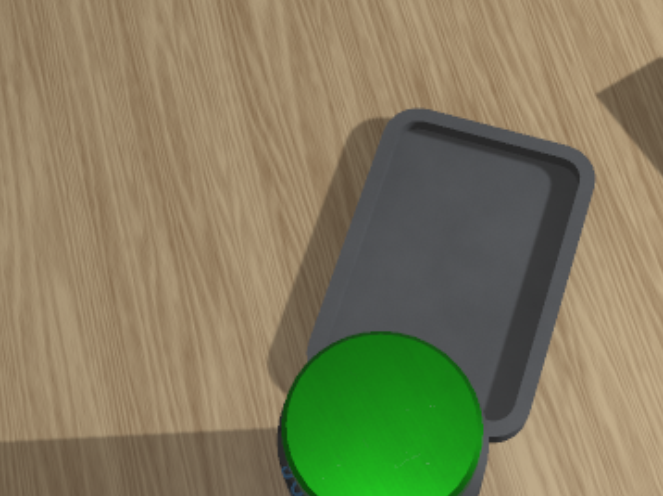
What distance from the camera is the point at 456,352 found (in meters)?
0.624

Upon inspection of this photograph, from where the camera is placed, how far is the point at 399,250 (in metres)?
0.644

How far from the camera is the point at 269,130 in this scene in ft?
2.218

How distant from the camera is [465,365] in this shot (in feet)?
2.038

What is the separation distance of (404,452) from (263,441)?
0.160m

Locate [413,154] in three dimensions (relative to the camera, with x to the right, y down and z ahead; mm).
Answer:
(41, -47, 663)

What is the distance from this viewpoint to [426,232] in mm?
647

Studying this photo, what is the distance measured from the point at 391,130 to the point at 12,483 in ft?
0.819

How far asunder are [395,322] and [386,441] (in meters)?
0.166

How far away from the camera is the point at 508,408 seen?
0.613 meters

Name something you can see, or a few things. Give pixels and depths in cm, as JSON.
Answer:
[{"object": "jar", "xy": [384, 458], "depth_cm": 46.6}, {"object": "tray", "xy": [463, 252], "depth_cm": 64.2}]

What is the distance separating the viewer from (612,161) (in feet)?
2.166

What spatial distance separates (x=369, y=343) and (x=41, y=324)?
0.730 feet

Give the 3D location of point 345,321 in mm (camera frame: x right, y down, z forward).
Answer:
(6, 35, 632)

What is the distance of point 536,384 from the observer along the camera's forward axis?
23.91 inches
